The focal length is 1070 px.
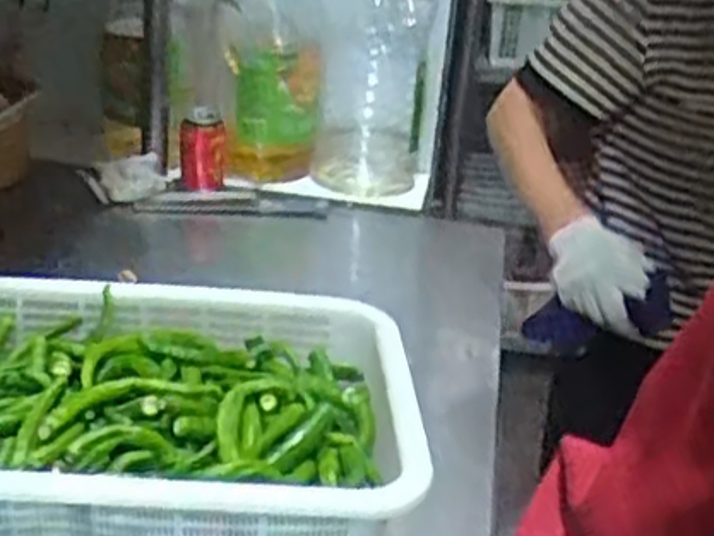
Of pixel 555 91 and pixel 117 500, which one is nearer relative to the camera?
pixel 117 500

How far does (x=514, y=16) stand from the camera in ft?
8.08

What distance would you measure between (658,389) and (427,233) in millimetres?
1276

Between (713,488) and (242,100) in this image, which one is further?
(242,100)

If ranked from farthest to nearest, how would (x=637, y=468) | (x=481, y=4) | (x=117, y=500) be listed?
(x=481, y=4)
(x=117, y=500)
(x=637, y=468)

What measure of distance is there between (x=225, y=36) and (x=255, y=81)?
3.34 inches

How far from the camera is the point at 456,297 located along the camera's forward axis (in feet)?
5.49

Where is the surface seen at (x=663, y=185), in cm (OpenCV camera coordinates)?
(33.8, -9.1, 120.8)

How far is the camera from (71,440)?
0.72 m

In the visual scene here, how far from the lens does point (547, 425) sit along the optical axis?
125.3 cm

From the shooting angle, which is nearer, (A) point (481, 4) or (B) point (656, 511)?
(B) point (656, 511)

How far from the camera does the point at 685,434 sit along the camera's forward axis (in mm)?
354

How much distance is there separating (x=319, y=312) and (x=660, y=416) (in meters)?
0.57

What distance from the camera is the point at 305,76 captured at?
5.236 feet

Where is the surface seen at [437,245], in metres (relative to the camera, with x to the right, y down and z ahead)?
(0.123, -0.035, 1.655)

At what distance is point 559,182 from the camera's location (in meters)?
1.39

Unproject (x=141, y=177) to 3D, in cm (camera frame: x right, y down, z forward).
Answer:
(-31.5, -13.3, 154.2)

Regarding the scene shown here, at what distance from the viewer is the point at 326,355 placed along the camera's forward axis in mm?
927

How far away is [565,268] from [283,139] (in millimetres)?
641

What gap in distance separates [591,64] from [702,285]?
0.970ft

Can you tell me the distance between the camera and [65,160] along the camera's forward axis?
1.91 m

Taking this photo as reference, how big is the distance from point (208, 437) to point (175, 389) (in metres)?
0.04

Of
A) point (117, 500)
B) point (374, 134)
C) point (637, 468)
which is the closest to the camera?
point (637, 468)
